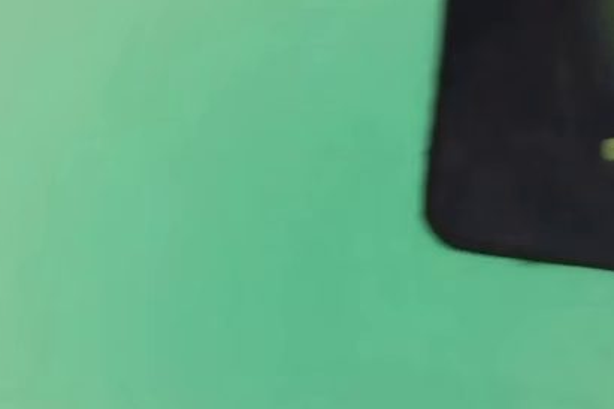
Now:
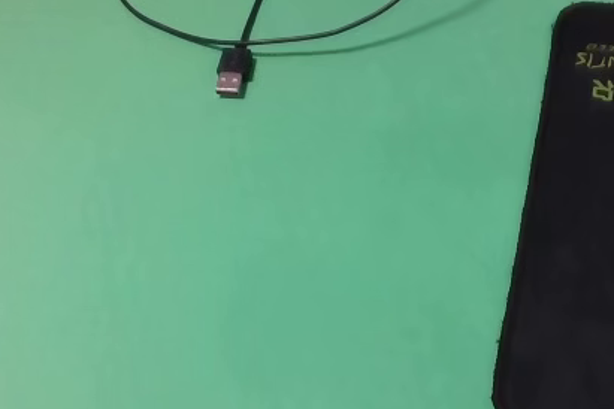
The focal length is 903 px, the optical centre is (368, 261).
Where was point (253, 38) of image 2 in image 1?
out of view
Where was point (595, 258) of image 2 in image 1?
[520, 56]
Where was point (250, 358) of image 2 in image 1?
[161, 190]
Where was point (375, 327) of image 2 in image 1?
[293, 147]
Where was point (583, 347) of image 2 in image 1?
[510, 154]
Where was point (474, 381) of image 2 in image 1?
[401, 198]
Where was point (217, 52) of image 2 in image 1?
out of view
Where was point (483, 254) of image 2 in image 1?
[402, 58]
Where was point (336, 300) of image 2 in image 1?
[248, 120]
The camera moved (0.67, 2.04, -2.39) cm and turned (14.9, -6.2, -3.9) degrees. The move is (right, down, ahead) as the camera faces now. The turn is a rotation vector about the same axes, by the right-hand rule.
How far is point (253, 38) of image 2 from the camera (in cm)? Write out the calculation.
Same point in image 1: out of view, so can't triangulate
Depth ≈ 48.5 cm
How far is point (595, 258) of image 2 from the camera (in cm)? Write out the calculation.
Same point in image 1: (520, 56)
Lens distortion: small
With the camera's turn undone = (520, 56) rotated by (-14.9, 6.2, 3.9) degrees = (624, 306)
Disparity in y = 306 - 258 = 48 px
Pixels from centre = 306 - 261 = 45 px
Depth = (focal length · move down - pixels from centre · move ahead) / disparity = (903 · 2.04 - 45 · (-2.39)) / 48 = (1842.12 - (-107.55)) / 48 = 1949.67 / 48 = 40.6 cm
